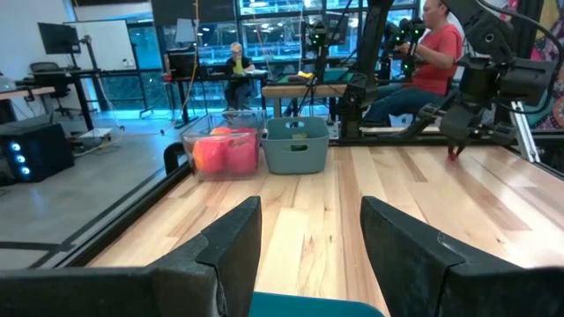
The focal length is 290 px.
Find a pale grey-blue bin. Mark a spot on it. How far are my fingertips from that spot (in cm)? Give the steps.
Where the fingertips would meet: pixel (311, 211), depth ≈ 11.0 cm
Pale grey-blue bin: pixel (288, 162), depth ≈ 57.9 cm
Ahead = object depth − fingertip depth = 57.9 − 11.0 = 46.9 cm
Right of the fingertips ≈ -0.3 cm
Down from the fingertips ≈ -1.7 cm
Total distance = √(ahead² + right² + down²) = √(46.9² + (-0.3)² + (-1.7)²) = 46.9 cm
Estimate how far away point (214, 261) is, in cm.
6.1
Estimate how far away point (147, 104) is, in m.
4.84
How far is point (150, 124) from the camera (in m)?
4.83
